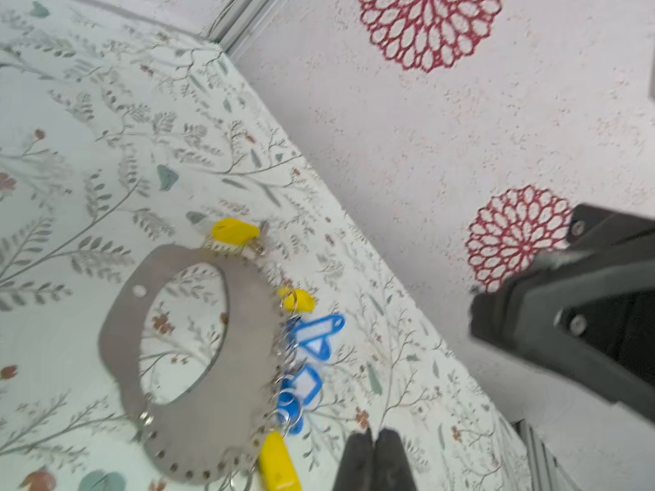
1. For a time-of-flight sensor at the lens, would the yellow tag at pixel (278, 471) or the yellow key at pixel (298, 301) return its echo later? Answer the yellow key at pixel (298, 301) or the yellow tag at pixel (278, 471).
the yellow key
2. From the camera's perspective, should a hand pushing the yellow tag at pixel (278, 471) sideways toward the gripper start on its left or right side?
left
